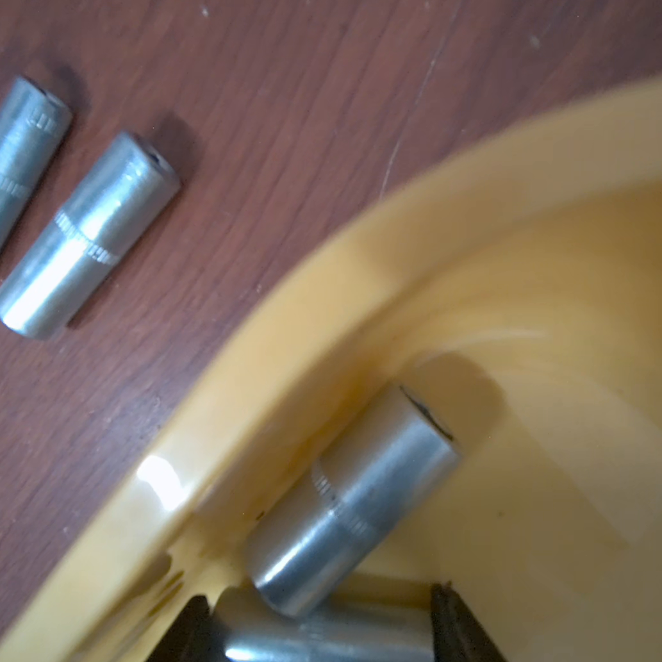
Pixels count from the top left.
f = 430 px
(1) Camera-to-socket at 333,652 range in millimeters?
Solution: about 88 millimetres
